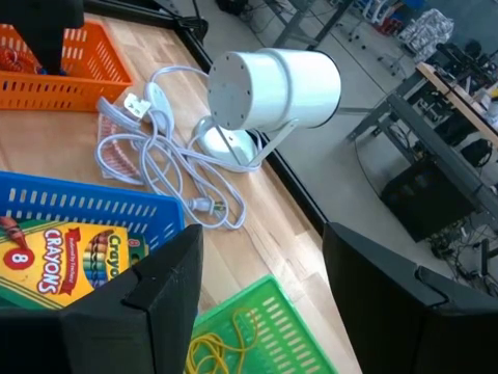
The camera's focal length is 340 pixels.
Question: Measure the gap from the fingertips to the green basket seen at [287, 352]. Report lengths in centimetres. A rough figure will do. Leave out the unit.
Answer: 25

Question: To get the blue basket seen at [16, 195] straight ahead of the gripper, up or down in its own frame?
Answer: down

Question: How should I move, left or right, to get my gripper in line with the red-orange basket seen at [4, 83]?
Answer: left

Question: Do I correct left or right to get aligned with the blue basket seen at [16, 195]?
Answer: left

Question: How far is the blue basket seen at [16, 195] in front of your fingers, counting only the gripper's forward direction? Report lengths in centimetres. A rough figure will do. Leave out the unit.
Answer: 14

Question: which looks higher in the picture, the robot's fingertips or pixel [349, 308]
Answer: the robot's fingertips

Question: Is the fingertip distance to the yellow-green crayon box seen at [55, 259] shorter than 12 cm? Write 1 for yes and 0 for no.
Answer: 0

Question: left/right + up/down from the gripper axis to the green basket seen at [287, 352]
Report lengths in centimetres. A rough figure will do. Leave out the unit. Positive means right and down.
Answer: [3, 20]

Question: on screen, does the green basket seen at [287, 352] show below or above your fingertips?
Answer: below

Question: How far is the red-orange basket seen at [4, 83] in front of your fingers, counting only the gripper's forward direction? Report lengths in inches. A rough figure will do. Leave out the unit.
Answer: 9

